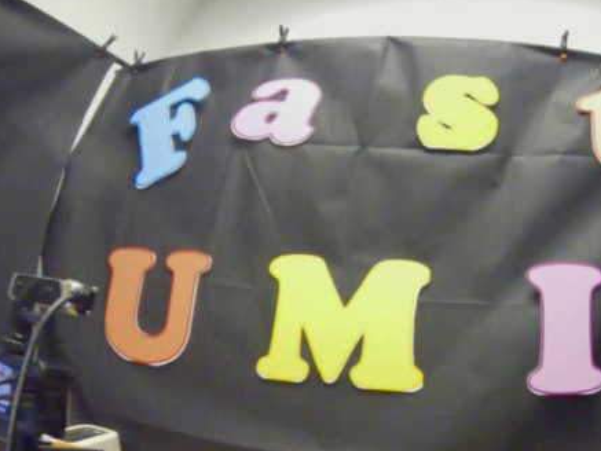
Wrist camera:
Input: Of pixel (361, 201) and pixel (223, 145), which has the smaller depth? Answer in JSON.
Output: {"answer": "pixel (361, 201)"}
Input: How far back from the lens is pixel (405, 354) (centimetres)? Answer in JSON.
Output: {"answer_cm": 83.4}
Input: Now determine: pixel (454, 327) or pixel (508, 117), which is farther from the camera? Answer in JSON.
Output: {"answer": "pixel (508, 117)"}
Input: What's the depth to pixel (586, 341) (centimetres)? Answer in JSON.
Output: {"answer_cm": 69.6}
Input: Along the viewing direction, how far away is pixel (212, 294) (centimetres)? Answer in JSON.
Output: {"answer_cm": 101.6}
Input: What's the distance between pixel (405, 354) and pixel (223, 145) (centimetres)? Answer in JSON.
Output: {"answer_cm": 74.6}
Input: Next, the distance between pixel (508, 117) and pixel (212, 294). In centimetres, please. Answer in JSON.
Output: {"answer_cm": 82.7}
